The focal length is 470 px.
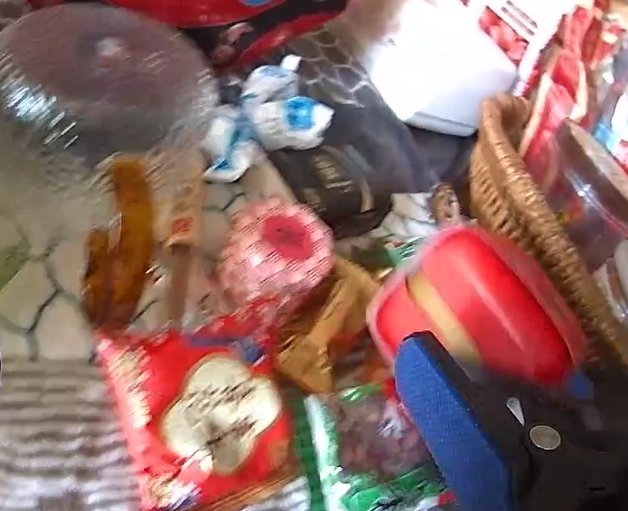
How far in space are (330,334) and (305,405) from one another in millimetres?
35

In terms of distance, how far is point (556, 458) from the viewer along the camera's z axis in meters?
0.07

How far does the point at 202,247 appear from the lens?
22.7 cm

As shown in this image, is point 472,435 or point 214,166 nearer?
point 472,435

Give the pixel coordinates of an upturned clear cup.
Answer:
(91, 104)

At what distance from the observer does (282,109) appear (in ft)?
0.92

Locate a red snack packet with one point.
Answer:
(206,411)

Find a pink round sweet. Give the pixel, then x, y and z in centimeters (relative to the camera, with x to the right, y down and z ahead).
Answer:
[275,251], at (-1.6, -0.2, 19.6)

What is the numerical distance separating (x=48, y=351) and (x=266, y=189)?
151 millimetres

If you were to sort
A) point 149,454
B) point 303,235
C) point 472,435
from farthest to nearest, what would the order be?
point 303,235 → point 149,454 → point 472,435

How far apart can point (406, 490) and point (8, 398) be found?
6.68 inches

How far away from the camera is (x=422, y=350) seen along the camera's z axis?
10.7 cm

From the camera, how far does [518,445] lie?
0.08 metres

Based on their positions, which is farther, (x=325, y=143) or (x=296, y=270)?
(x=325, y=143)

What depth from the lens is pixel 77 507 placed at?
0.14 metres

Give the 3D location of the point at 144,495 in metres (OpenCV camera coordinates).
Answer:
(-0.055, 0.087, 0.147)

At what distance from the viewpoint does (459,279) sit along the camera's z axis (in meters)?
0.17

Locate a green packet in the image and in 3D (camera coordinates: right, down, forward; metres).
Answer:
(360, 474), at (0.024, 0.092, 0.188)

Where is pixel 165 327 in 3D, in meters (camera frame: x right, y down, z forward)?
(-0.061, 0.031, 0.193)

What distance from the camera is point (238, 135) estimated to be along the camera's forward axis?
26.8 cm

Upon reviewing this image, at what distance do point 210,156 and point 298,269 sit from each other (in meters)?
0.10
